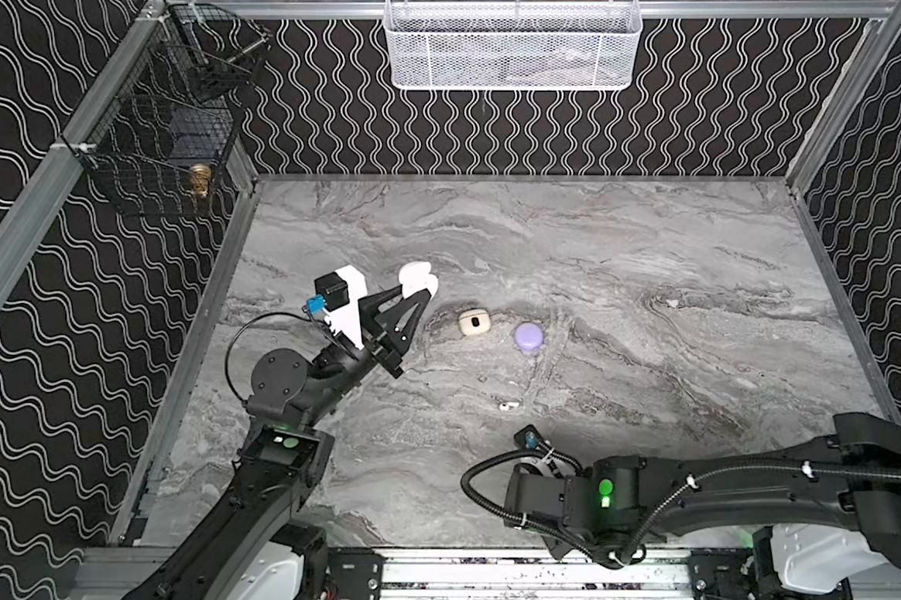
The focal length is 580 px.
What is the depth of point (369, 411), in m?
0.915
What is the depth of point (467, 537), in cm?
80.3
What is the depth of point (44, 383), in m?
0.704
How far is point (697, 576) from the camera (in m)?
0.765
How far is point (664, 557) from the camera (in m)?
0.794
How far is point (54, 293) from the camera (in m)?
0.727
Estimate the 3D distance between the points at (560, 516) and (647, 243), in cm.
64.3
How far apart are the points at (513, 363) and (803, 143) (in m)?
0.761
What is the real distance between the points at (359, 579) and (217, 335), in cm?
47.9
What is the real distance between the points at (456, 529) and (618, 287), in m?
0.494
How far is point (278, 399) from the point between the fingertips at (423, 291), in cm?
21.8
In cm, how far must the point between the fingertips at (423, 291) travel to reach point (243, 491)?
28.8
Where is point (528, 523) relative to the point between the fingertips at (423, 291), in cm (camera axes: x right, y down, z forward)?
12.4, 23.2, -11.9
